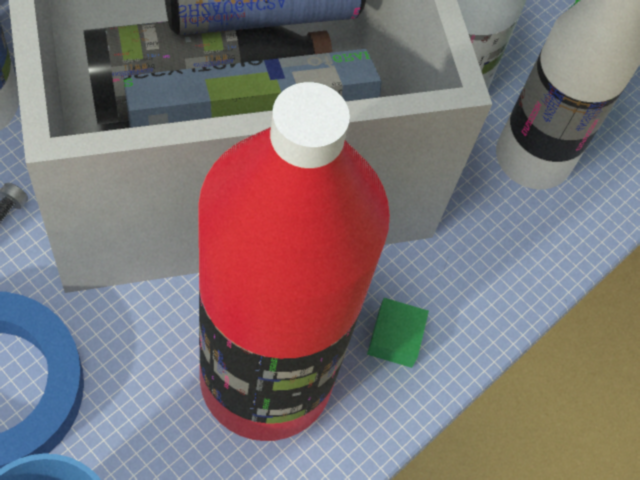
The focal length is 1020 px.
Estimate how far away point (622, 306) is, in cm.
163.4
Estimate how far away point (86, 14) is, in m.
0.785
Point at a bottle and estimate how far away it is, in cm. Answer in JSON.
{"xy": [285, 265], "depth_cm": 43.6}
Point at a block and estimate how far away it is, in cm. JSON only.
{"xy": [398, 332], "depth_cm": 67.4}
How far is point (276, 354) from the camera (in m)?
0.510
